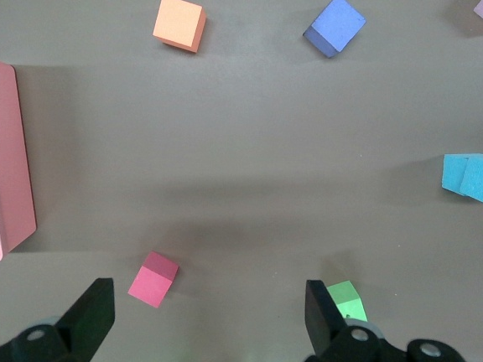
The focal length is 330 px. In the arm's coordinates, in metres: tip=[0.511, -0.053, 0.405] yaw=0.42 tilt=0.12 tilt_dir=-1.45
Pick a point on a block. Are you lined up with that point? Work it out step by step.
Block: pixel (181, 18)
Spot straight below the gripper: (233, 153)
Error right in the picture ≈ -0.071 m
Error up in the picture ≈ 0.211 m
Picture right, in the arm's axes = (cos(yaw), sin(yaw)) = (cos(0.42), sin(0.42)) = (0.913, 0.408)
Picture up, in the arm's axes = (-sin(yaw), cos(yaw)) = (-0.408, 0.913)
Move = error right * picture right + error up * picture up = -0.071 * (0.913, 0.408) + 0.211 * (-0.408, 0.913) = (-0.151, 0.164) m
Target = tip + move = (0.511, -0.053) + (-0.151, 0.164) = (0.360, 0.111) m
Distance to move = sqrt((-0.151)^2 + 0.164^2) = 0.223 m
Lined up (within 0.02 m)? 0.223 >= 0.02, so no
